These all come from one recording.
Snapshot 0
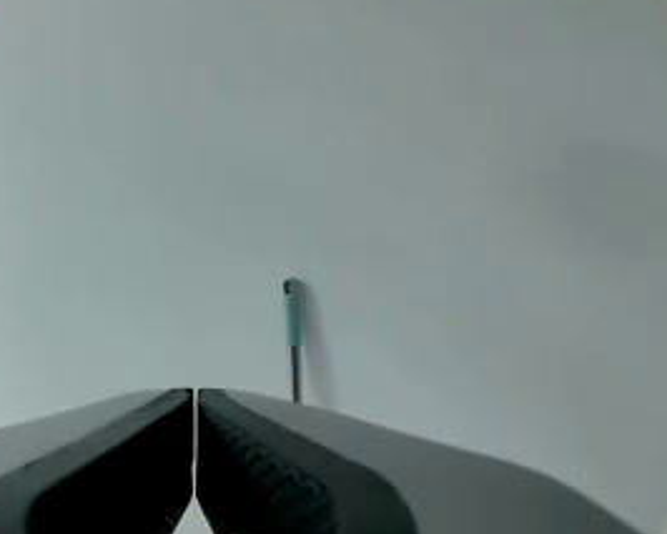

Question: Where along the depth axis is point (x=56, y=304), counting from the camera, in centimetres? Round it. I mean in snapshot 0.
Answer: 68 centimetres.

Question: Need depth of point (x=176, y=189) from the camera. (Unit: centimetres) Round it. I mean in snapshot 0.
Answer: 58 centimetres.

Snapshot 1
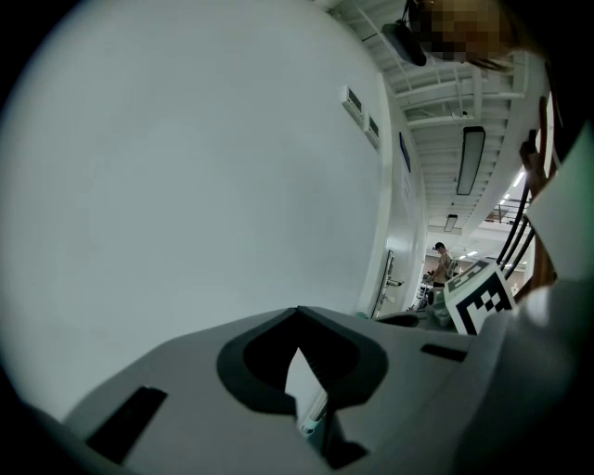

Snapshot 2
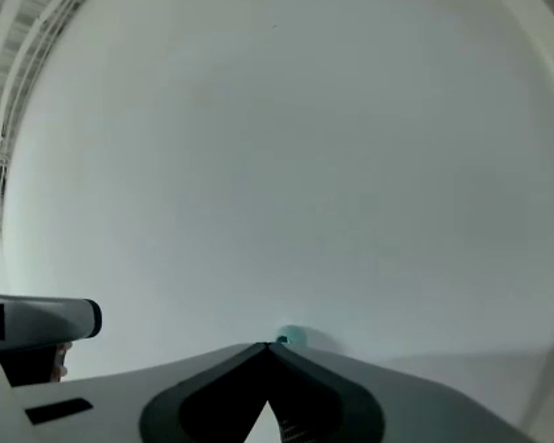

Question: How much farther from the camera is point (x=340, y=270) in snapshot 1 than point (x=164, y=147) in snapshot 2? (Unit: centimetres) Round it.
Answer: 12 centimetres.

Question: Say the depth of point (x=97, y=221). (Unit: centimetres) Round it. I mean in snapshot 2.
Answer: 22 centimetres.

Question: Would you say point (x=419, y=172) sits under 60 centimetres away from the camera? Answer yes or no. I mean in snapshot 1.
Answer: No.

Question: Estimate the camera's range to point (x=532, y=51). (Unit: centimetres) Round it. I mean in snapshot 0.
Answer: 46 centimetres.

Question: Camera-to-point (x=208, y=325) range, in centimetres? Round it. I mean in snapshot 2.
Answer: 16 centimetres.

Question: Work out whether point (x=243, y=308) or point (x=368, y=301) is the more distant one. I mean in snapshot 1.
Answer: Point (x=368, y=301).

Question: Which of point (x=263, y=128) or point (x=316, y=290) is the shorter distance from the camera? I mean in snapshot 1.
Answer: Point (x=263, y=128).

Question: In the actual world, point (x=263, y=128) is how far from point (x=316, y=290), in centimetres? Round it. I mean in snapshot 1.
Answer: 27 centimetres.

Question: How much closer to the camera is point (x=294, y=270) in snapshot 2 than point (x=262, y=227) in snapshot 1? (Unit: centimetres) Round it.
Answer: 4 centimetres.

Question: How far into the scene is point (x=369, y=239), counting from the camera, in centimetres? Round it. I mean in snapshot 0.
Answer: 55 centimetres.

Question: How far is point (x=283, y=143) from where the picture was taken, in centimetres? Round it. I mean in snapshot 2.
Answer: 13 centimetres.

